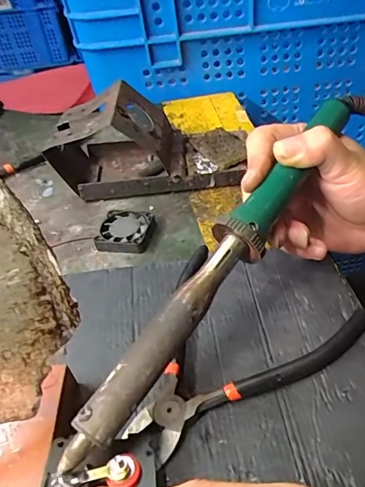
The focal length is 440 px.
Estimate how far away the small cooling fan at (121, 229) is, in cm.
36.0
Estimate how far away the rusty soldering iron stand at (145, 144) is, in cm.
39.7
